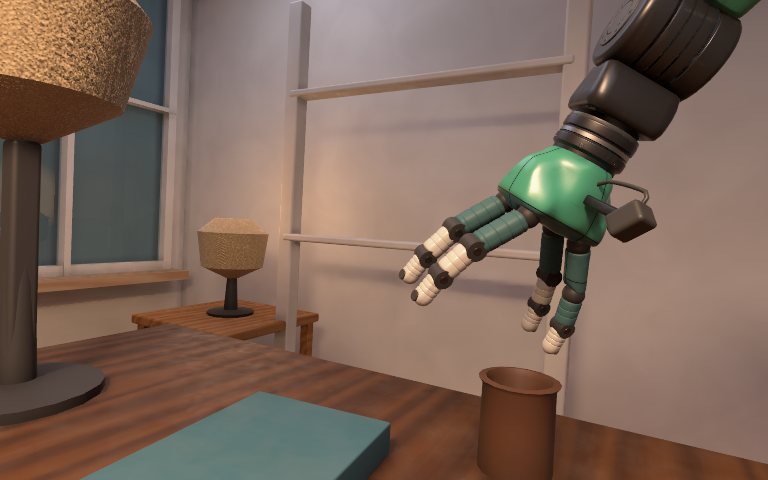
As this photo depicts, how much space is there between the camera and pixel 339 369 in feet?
2.240

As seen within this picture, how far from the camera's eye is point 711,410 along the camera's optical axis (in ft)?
5.071

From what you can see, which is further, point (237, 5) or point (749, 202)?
point (237, 5)

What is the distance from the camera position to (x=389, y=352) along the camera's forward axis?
2155mm

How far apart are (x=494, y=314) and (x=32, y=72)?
1.752 m

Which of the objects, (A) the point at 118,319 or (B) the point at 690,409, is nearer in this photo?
(B) the point at 690,409

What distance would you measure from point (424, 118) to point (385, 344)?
109.3 cm

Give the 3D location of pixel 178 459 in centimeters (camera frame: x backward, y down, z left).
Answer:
(-34.9, 17.2, 16.1)

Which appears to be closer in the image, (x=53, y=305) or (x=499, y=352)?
(x=499, y=352)

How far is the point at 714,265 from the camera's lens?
1541mm

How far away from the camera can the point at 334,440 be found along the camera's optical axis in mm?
393

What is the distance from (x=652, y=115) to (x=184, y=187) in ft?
9.689

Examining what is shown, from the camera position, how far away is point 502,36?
1.890 meters

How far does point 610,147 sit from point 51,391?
62.4 centimetres

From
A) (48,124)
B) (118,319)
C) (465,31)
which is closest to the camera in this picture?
(48,124)

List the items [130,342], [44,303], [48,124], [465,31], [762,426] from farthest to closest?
1. [44,303]
2. [465,31]
3. [762,426]
4. [130,342]
5. [48,124]

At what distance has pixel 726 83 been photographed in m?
1.524

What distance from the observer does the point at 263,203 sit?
2.547 metres

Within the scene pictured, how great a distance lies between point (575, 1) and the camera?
1.333 meters

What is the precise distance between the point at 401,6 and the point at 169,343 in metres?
1.923

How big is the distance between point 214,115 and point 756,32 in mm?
2611

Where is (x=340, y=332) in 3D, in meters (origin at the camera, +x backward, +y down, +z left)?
(-2.293, 0.477, 0.224)

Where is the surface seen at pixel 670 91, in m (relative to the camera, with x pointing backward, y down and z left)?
(-0.332, -0.111, -0.214)
